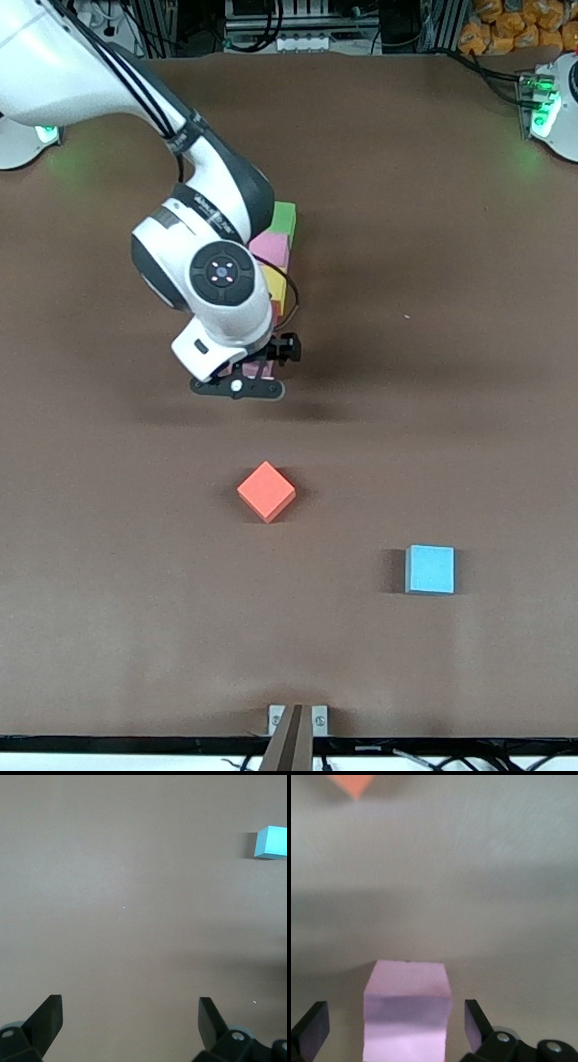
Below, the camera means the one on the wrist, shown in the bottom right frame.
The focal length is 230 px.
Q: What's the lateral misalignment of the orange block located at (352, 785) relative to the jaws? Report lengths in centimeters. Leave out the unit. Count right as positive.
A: -3.2
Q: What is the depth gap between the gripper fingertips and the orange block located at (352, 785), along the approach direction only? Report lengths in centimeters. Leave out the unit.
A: 1.9
